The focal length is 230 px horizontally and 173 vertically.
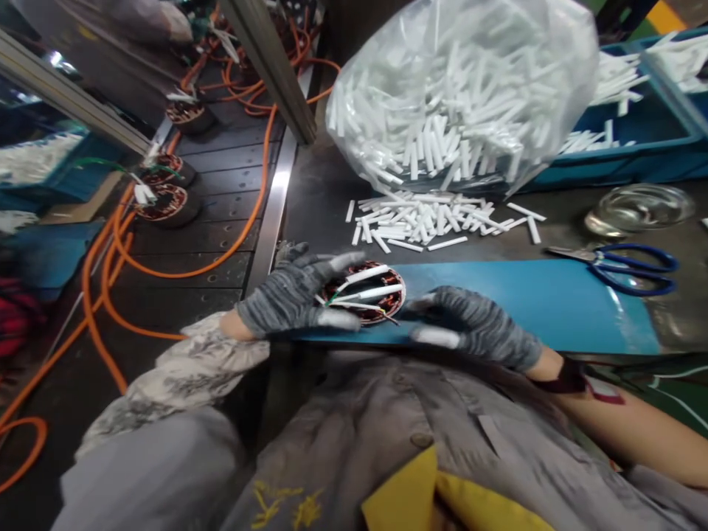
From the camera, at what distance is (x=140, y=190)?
1.516 ft

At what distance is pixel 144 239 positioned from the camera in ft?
1.81

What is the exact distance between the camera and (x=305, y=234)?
44.9 centimetres

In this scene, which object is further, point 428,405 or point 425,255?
point 425,255

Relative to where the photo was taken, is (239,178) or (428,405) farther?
(239,178)

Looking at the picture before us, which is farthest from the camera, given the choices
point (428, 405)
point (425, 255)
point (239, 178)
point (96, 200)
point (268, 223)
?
point (96, 200)

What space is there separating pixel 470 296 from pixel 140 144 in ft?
3.28

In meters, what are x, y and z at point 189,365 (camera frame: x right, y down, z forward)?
(-0.162, 0.130, 0.220)

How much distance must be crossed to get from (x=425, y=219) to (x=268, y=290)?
10.99 inches

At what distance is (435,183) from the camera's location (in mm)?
355

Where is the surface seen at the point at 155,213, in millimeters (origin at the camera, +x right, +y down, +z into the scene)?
(-442, -153, 499)

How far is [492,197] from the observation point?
39.9 centimetres

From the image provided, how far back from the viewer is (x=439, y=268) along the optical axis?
1.208 feet

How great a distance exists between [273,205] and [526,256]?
48.2 centimetres

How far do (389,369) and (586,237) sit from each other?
0.40 m

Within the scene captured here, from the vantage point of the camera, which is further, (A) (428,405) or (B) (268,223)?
(B) (268,223)

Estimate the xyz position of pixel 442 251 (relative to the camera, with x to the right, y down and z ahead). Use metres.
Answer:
(0.142, -0.029, 0.378)

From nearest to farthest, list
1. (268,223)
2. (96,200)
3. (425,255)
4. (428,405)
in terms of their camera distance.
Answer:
(428,405) < (425,255) < (268,223) < (96,200)

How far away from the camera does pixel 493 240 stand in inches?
14.77

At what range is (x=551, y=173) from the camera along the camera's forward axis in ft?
1.16

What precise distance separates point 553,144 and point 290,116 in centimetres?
47.1

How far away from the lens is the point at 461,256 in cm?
37.1

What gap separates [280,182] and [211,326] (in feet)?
1.42
